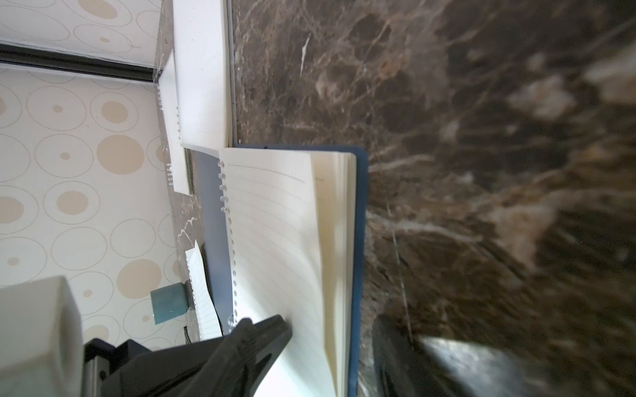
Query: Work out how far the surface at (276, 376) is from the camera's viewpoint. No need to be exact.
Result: 18 cm
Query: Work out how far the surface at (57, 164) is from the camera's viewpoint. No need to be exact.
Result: 57 cm
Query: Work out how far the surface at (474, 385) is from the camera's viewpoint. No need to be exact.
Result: 7 cm
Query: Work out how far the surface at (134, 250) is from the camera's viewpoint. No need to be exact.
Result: 67 cm
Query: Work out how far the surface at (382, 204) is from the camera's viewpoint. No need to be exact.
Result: 9 cm
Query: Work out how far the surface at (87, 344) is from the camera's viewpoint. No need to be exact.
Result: 13 cm
